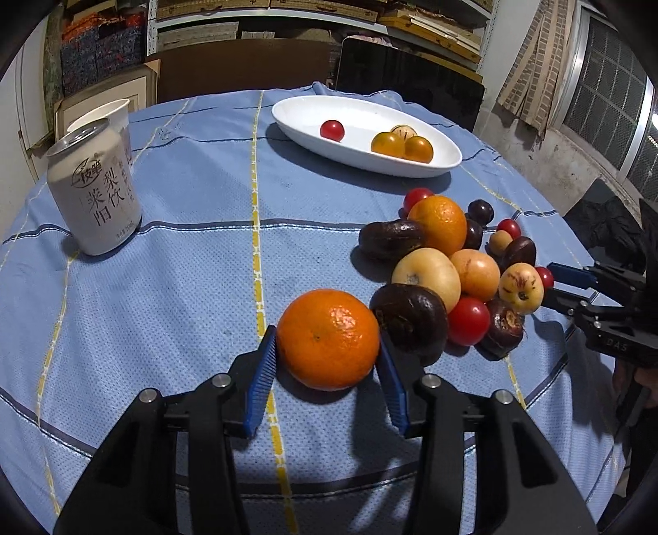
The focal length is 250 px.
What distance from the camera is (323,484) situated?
3.30 inches

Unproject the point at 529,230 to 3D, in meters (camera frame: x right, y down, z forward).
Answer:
(0.238, -0.048, 0.221)

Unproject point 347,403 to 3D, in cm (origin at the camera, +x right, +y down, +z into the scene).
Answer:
(1.1, 6.4, 11.1)

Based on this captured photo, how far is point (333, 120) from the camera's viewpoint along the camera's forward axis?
25.4cm

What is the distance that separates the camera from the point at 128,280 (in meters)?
0.13

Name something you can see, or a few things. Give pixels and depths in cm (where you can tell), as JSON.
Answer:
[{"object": "dark brown fruit", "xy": [411, 317], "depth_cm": 10.7}, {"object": "bench", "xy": [185, 288], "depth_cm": 13.5}, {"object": "white cup", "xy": [122, 117]}, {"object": "can", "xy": [96, 191]}]

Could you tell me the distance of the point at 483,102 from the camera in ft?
3.89

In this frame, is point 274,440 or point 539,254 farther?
point 539,254

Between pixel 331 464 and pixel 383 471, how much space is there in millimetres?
26

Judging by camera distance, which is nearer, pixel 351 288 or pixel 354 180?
pixel 351 288

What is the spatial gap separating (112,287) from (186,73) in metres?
1.21

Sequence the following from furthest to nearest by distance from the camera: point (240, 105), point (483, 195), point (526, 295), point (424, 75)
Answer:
point (424, 75) > point (240, 105) > point (483, 195) > point (526, 295)

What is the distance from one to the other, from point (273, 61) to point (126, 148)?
109.4 centimetres

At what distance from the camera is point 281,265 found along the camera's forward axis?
0.16 meters

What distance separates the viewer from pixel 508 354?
0.456ft

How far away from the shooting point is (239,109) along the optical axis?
0.35 meters

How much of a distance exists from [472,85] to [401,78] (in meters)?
0.53

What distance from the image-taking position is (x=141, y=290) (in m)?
0.13
